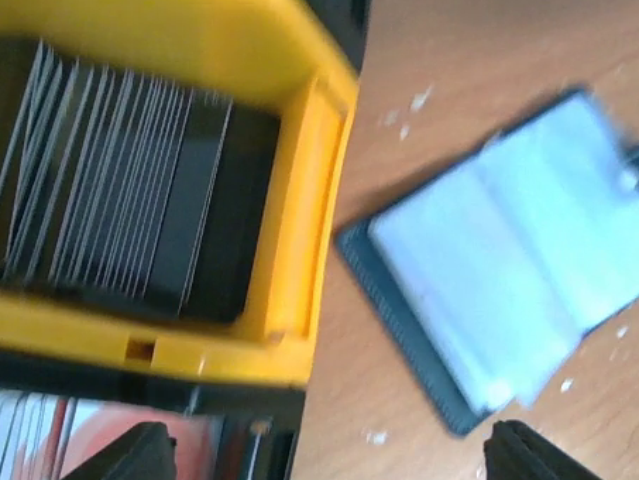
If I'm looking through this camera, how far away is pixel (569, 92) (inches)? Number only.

11.1

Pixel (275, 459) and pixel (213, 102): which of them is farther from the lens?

pixel (213, 102)

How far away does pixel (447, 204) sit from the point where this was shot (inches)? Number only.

9.6

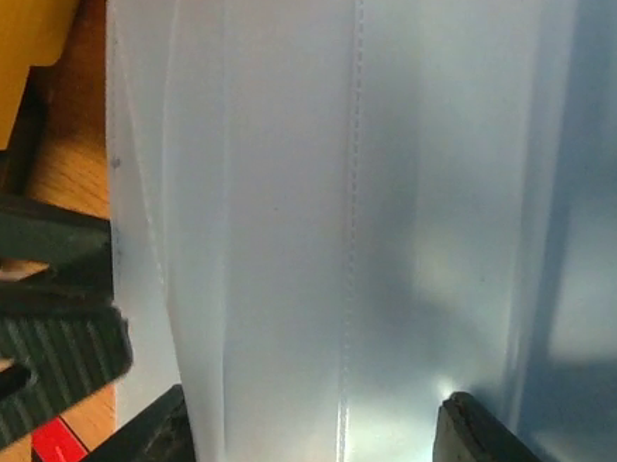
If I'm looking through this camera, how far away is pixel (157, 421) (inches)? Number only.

3.0

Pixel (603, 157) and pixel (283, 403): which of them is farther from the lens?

pixel (283, 403)

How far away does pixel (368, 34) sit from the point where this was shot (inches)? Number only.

3.6

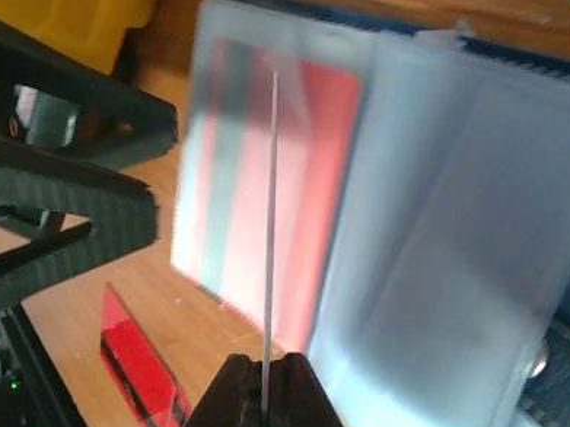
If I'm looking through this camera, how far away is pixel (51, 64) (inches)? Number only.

6.5

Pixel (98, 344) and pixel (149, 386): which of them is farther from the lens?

pixel (98, 344)

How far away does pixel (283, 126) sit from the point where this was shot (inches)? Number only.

6.1

